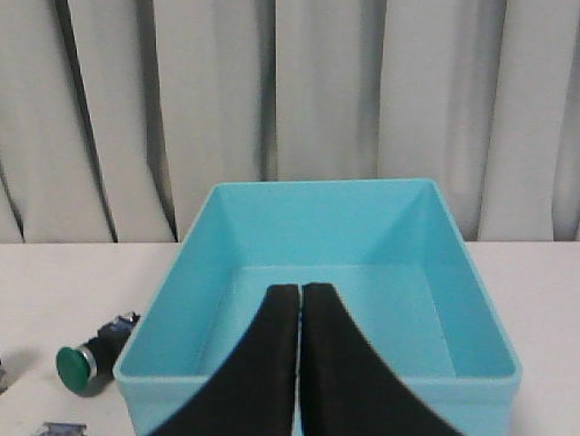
Input: Is the spot at <184, 169> further back in the scene than the spot at <411, 360>?
Output: Yes.
Input: What's the range from the camera to the spot at <556, 19>?
Output: 0.544 m.
Input: What distance is the spot at <127, 296> from the camera at?
Output: 0.610 m.
Input: Check which of the spot at <214, 426> and the spot at <84, 139> is farther from the camera.
Output: The spot at <84, 139>.
Input: Estimate, in the real 3D scene, the distance from the spot at <44, 217> to the spot at <214, 426>.
Output: 0.705 m.
